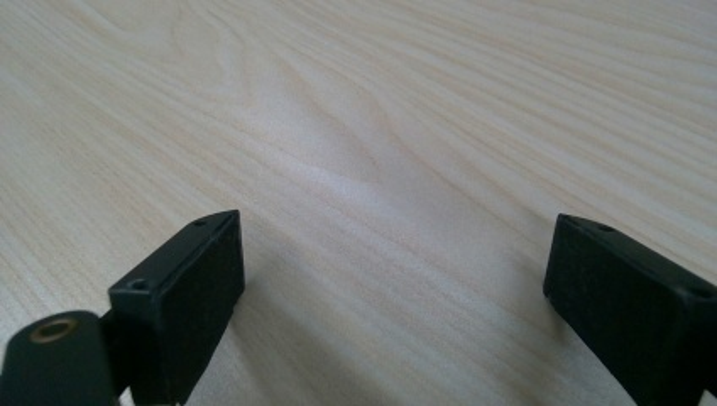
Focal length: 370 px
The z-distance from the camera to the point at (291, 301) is 10 cm.
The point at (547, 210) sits 11 cm from the camera.
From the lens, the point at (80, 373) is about 5 cm away.
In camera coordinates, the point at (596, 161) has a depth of 12 cm.
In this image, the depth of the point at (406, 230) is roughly 11 cm.
